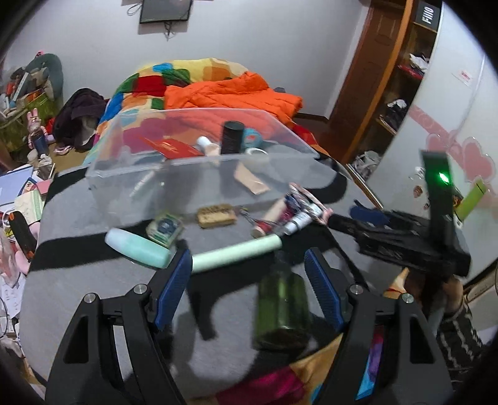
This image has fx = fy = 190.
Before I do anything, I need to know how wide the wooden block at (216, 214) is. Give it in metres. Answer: 0.024
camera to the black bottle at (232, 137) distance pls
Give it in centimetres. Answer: 19.7
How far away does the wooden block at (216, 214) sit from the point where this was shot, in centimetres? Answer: 20.8
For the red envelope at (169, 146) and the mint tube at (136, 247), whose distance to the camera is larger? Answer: red envelope
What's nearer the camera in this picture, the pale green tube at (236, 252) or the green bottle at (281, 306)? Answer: green bottle
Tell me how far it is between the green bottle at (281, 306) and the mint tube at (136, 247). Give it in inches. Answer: 5.4
